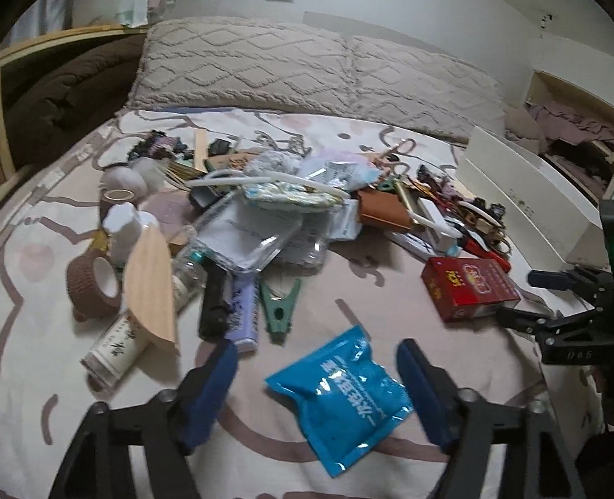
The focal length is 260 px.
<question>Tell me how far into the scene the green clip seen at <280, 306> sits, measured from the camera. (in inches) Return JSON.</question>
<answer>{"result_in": 6.6}</answer>
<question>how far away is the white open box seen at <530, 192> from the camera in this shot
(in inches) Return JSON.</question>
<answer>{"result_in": 10.9}</answer>
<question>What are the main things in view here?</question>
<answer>A mixed pile of small items, a blue packet, a red box, a green clip, a roll of tape, a clear tube and a white box lie on a patterned sheet, with pale cushions behind and black gripper parts at the edges.</answer>
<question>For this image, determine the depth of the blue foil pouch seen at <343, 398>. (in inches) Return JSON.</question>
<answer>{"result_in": 4.7}</answer>
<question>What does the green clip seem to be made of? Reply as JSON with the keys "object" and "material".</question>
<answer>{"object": "green clip", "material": "plastic"}</answer>
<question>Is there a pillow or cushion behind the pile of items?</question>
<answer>Yes, quilted pale ones.</answer>
